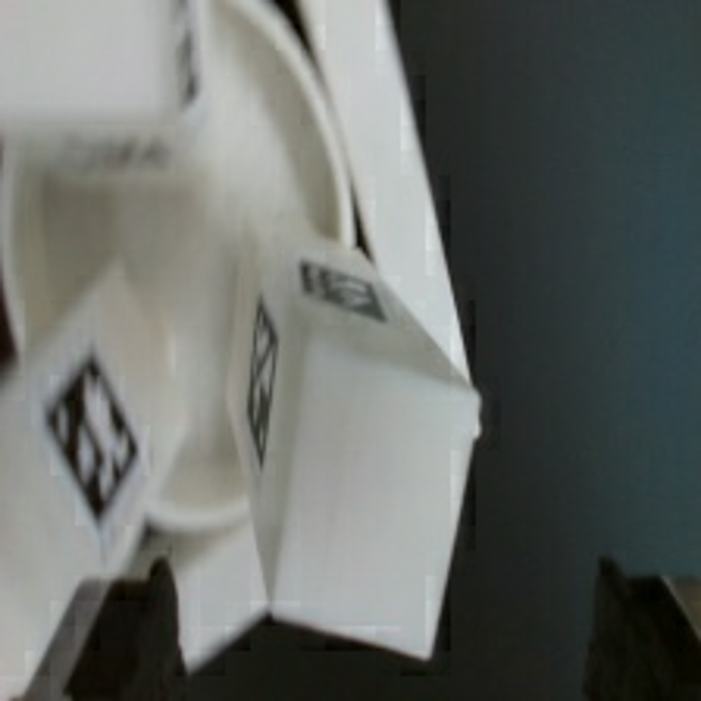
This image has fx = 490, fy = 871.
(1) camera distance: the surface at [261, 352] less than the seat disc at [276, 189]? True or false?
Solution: true
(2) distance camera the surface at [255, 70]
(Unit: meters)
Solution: approx. 0.160 meters
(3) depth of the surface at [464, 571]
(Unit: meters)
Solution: approx. 0.219 meters
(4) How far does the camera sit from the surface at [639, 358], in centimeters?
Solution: approx. 21.1 centimeters
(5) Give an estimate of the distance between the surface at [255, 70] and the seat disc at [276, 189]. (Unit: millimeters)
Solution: approx. 23 millimeters
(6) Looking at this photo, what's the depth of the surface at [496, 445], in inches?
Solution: approx. 8.2 inches
